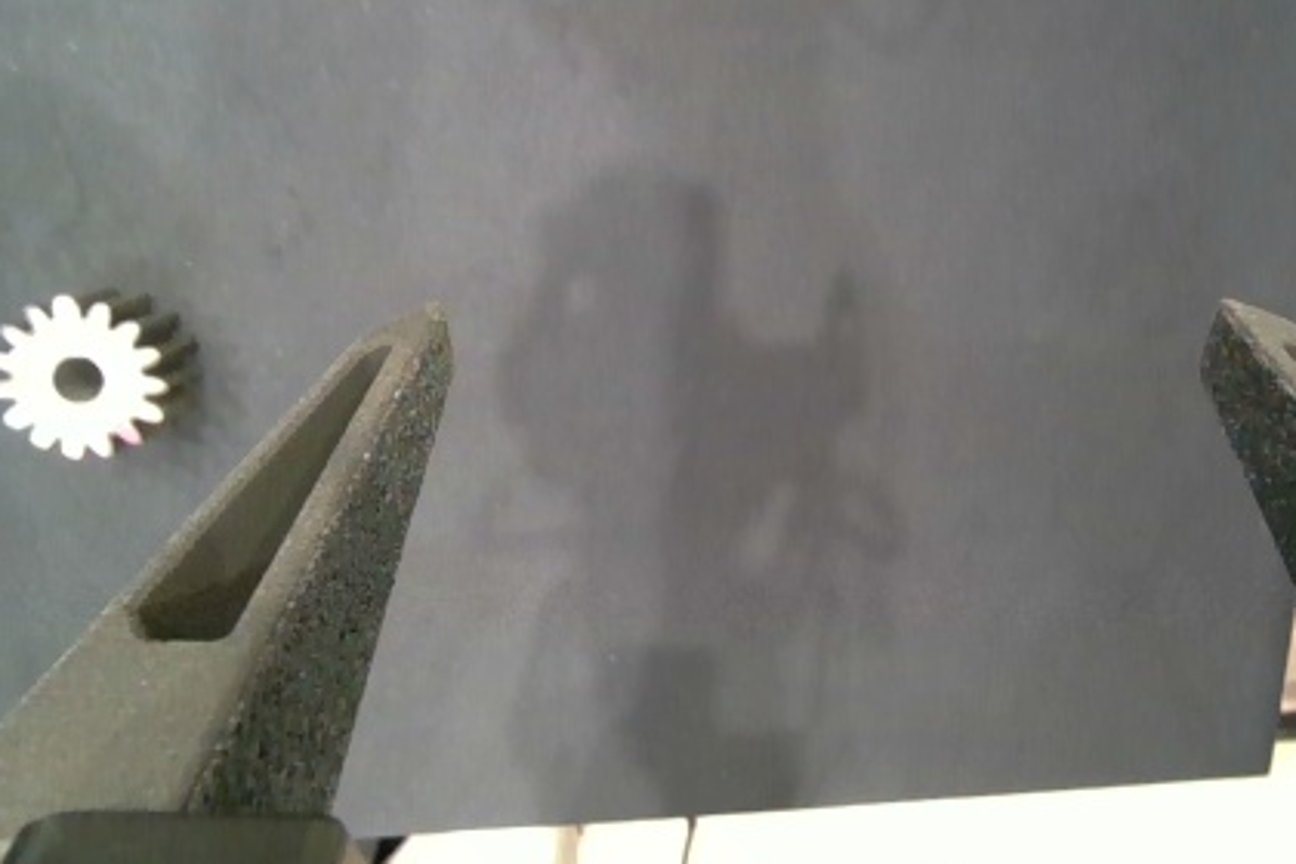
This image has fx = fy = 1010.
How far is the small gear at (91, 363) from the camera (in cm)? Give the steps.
Actual size ≈ 5.0 cm
Endpoints: (85, 296), (101, 456)
Size in the image = √((101 − 85)² + (456 − 296)²) = 161 px
Distance = focal length × actual size ÷ size in the image = 1010 × 5.0 ÷ 161 = 31.4 cm
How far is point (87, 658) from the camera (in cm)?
7.3
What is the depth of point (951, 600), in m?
0.395
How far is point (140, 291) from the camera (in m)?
0.331
